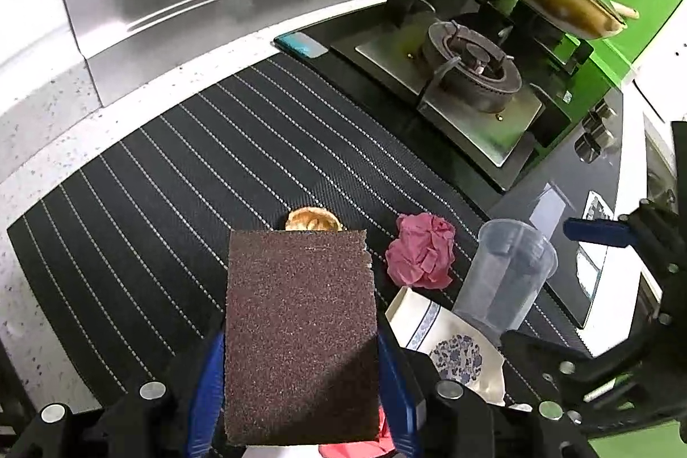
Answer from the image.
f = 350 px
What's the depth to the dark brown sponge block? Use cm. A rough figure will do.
Approximately 10cm.

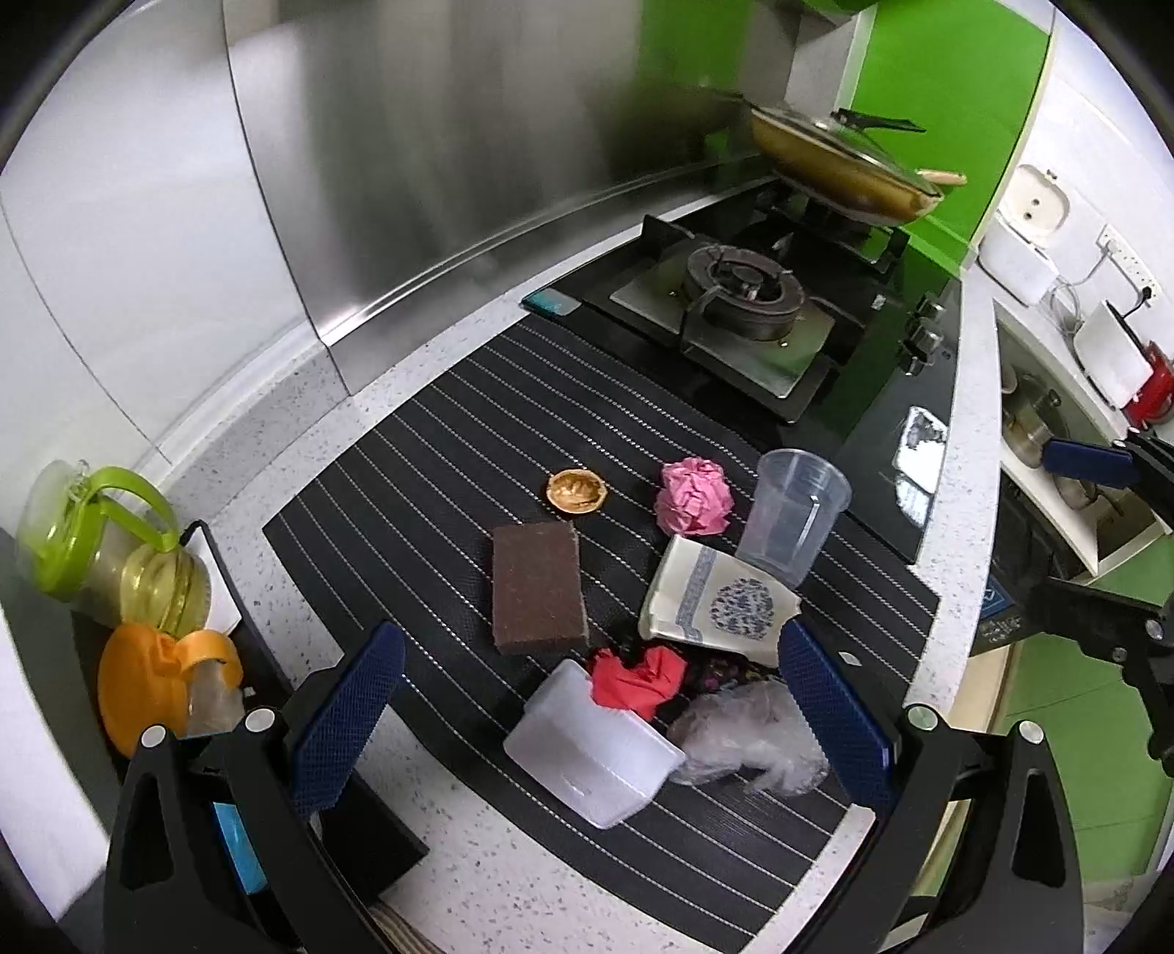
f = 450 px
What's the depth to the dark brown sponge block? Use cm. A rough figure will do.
Approximately 23cm.

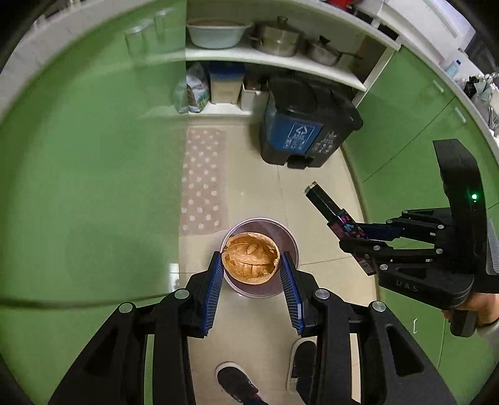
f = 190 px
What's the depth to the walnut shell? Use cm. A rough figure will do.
Approximately 12cm.

